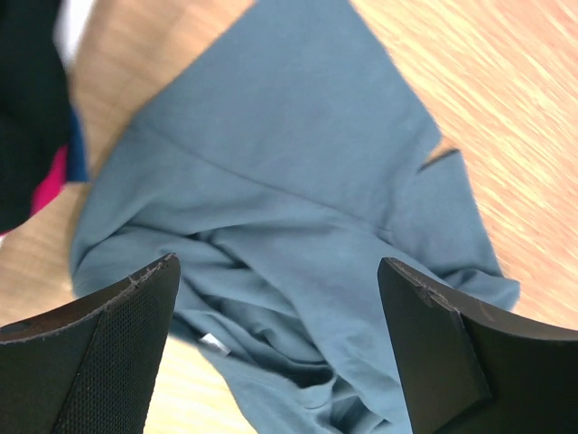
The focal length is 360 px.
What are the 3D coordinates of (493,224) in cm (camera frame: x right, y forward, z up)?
(21.5, 37.2, -0.6)

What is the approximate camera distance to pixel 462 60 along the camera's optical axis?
0.330 meters

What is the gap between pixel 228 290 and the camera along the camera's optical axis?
0.284 metres

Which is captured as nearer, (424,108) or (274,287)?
(274,287)

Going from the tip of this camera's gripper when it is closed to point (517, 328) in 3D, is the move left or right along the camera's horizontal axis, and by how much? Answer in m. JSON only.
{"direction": "right", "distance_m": 0.050}

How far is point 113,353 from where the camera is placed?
0.090m

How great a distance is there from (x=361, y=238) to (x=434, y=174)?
0.096m

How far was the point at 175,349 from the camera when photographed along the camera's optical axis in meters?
0.304

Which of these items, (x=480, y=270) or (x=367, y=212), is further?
(x=480, y=270)

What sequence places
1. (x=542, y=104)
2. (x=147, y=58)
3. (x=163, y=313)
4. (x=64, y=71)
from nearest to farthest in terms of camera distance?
1. (x=163, y=313)
2. (x=64, y=71)
3. (x=147, y=58)
4. (x=542, y=104)

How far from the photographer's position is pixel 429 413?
10.0 centimetres

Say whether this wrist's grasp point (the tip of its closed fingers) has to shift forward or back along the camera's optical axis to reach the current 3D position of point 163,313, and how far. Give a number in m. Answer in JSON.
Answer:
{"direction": "back", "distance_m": 0.021}

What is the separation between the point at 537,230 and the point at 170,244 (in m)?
0.386

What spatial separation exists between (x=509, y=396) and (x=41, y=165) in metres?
0.181

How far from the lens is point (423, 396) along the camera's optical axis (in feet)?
0.341

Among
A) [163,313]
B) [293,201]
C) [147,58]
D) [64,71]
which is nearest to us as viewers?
[163,313]

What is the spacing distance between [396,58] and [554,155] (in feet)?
0.707

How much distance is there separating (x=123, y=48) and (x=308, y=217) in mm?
194

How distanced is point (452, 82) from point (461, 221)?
0.135 meters

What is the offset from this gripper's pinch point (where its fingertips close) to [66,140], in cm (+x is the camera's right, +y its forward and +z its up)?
(-10.2, 1.6, 5.5)

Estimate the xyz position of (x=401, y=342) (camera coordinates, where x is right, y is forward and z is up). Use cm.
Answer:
(3.8, 12.1, -4.2)

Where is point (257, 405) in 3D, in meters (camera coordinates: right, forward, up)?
(-0.029, 0.319, -0.169)

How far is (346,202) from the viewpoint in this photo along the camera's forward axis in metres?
0.322

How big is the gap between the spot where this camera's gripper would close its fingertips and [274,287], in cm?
15.2

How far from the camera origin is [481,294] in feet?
1.125

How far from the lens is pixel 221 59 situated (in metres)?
0.274

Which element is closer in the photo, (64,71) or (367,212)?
(64,71)
